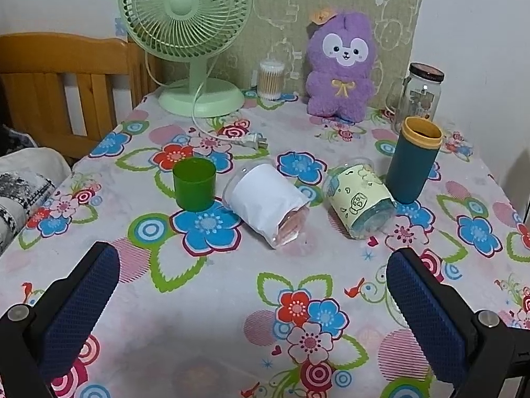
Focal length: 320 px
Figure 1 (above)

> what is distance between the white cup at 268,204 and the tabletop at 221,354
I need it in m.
Approximately 0.150 metres.
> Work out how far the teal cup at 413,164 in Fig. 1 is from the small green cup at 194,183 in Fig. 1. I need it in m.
It comes to 0.275 metres.
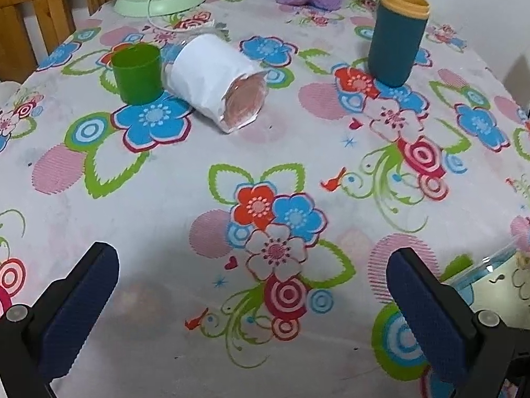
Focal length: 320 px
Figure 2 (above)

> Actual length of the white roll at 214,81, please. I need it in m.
I'd put the white roll at 214,81 at 0.092 metres.
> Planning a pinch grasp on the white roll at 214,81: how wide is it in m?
It measures about 0.062 metres.
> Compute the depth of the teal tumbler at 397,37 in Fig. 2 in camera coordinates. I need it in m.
Its depth is about 0.307 metres.
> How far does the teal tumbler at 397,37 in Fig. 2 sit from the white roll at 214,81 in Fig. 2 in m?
Just about 0.207 metres.
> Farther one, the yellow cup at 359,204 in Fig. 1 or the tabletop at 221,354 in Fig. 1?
The yellow cup is deeper.
